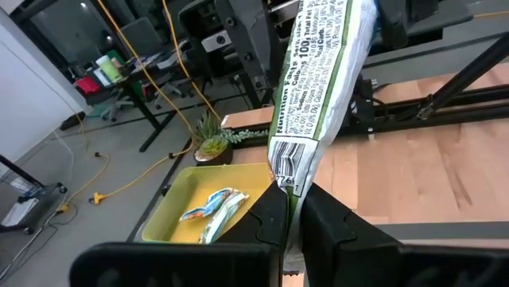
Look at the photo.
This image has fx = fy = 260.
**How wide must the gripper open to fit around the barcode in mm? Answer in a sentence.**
The width across the barcode works out to 10 mm.

